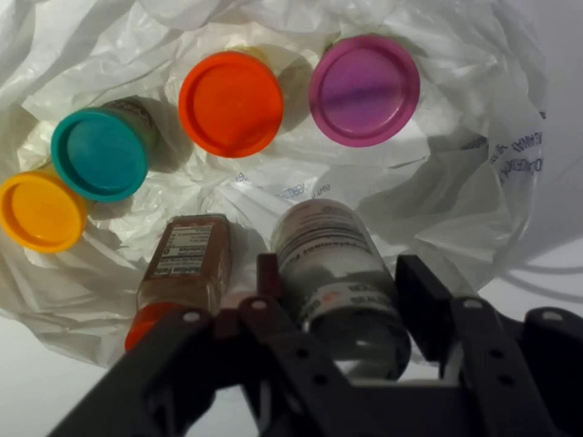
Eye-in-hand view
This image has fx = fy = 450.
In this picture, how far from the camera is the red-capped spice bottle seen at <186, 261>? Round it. 10 inches.
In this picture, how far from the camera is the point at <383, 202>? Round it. 11 inches.
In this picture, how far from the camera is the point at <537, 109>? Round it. 9 inches.
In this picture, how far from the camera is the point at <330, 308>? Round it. 6 inches.
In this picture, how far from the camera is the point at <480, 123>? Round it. 9 inches.
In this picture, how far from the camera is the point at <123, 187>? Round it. 9 inches.
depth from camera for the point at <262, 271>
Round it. 6 inches.
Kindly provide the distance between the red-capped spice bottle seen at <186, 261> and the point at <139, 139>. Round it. 3 inches.
